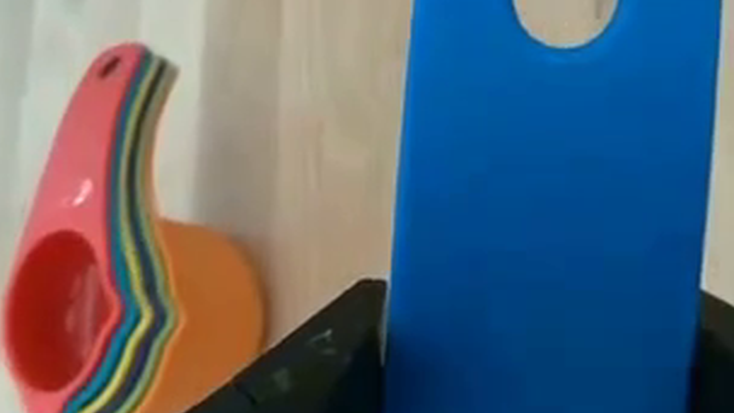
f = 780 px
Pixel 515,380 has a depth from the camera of 3.4 in.
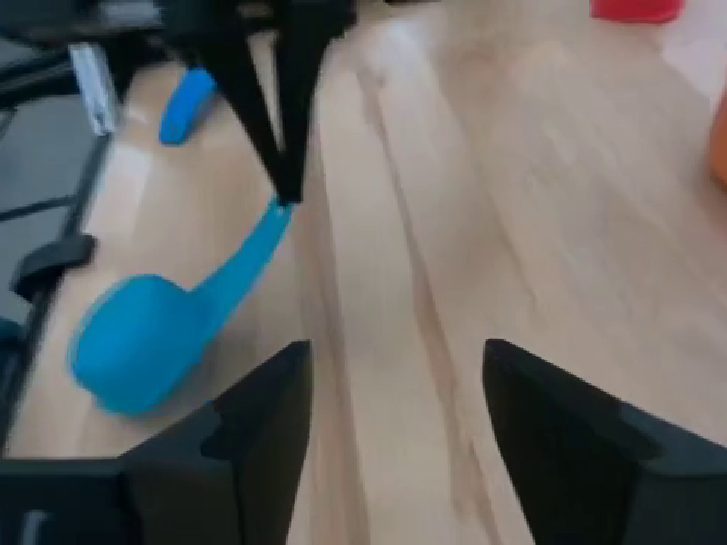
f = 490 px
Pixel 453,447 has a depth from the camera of 7.7 in.
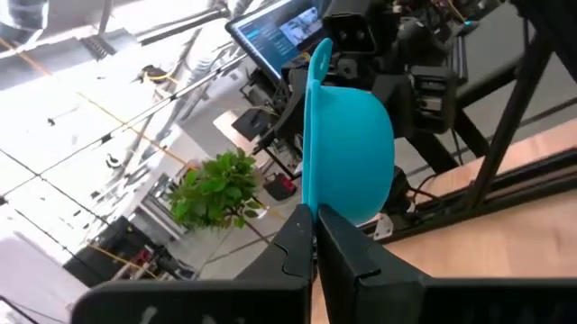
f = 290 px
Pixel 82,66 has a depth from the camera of 119.7 in.
